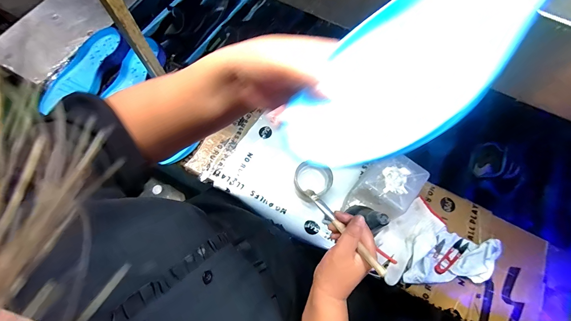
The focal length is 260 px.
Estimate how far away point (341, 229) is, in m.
0.36
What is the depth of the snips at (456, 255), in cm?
54.6
